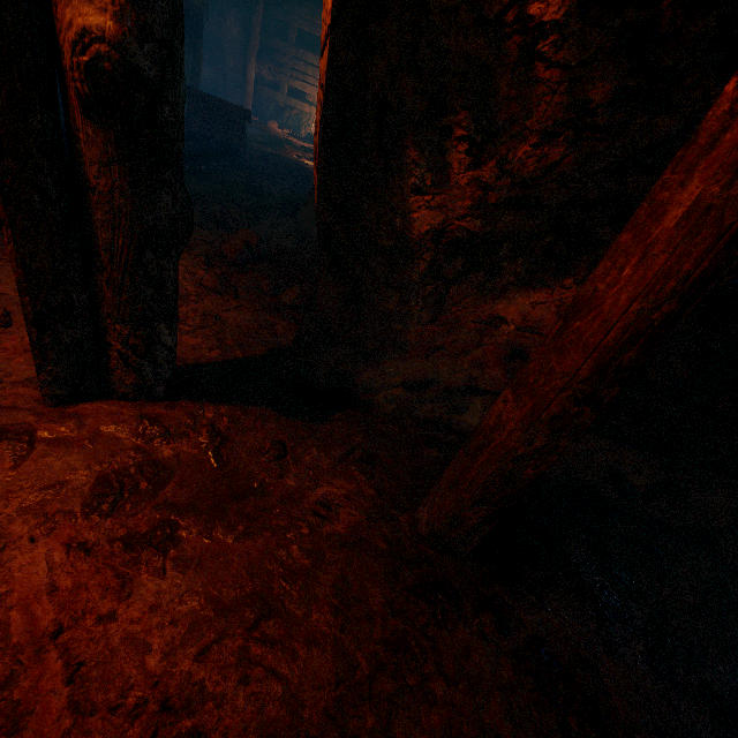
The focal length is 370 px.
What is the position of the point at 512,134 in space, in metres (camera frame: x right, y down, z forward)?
(0.54, -0.88, 1.39)

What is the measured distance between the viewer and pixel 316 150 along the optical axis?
1.94m

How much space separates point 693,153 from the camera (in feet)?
3.03

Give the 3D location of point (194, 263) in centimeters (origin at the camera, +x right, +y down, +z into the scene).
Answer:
(-142, -86, 299)

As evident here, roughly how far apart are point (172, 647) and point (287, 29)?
15926 millimetres

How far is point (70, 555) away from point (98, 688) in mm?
440

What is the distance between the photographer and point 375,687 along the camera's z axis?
3.90ft

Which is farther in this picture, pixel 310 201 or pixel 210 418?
pixel 310 201

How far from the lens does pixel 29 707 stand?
1021 mm

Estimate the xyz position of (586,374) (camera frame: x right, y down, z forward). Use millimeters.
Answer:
(685, 16, 1162)

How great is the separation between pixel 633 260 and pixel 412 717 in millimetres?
1506

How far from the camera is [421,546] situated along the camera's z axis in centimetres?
172

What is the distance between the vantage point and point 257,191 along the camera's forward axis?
5.78 m

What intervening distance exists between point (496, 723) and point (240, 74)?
16.8m

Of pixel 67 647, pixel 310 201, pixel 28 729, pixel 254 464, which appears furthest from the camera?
pixel 310 201

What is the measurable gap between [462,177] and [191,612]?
6.35 ft

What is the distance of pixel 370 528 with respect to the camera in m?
1.75

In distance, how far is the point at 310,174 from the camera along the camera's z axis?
7.89 m

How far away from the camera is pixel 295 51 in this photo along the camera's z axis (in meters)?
11.7

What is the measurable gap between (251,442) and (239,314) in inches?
50.9

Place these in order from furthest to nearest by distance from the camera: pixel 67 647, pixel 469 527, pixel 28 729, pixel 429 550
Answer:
pixel 429 550
pixel 469 527
pixel 67 647
pixel 28 729

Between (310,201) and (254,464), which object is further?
(310,201)

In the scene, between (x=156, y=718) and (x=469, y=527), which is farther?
(x=469, y=527)
